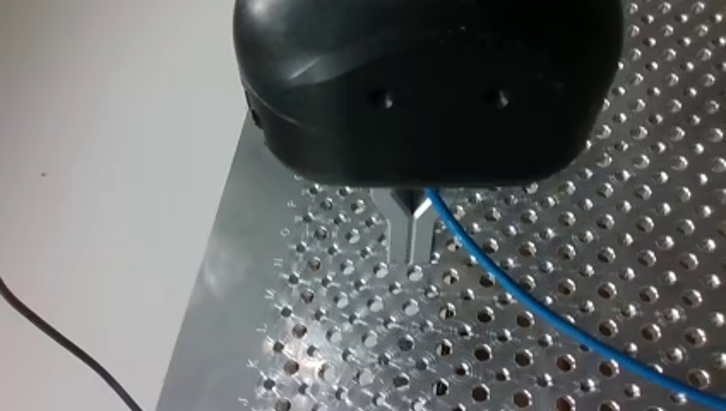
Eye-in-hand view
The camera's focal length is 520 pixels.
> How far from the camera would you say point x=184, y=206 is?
About 0.340 m.
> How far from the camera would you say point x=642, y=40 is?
About 0.333 m.
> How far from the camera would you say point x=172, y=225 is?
About 0.335 m.
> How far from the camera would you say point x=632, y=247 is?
About 0.277 m.
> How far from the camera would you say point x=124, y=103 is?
About 0.391 m.
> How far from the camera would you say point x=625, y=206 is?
About 0.288 m.
